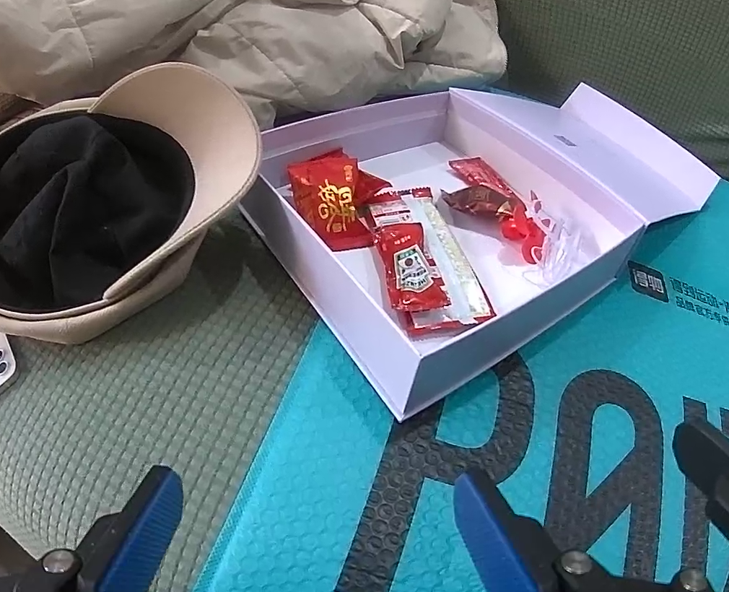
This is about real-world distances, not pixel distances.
line length point (474,99) to point (76,52): 36.5cm
point (317,52) camera range: 40.8cm
sensor-to-point (556,81) distance: 53.9cm
estimated depth of point (370,284): 28.8cm
further back: point (182,457) or point (251,253): point (251,253)
depth to point (474,99): 37.7cm
